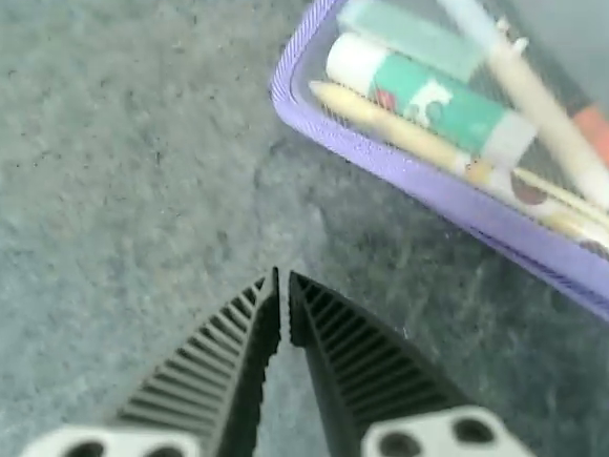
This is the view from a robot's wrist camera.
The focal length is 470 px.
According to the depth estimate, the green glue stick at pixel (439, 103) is 17.0 cm from the camera.
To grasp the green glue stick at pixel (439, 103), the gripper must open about 2.0 cm.
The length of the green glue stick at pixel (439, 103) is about 8.3 cm.
